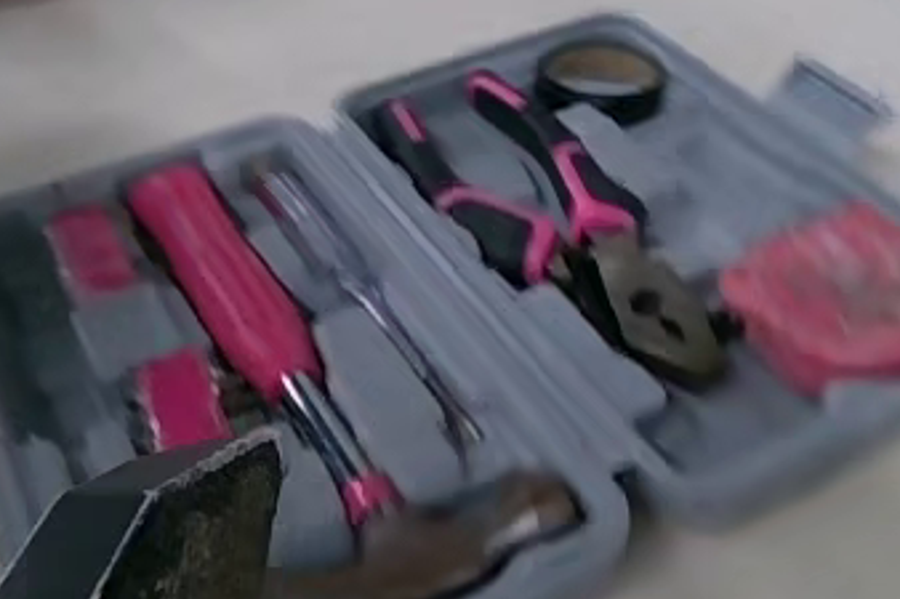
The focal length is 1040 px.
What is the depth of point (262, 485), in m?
0.096
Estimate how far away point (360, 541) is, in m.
0.223
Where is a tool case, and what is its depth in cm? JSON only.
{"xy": [730, 169], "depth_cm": 32.0}
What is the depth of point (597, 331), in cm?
27.0
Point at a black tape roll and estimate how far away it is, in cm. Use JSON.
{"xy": [605, 75], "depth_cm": 34.4}
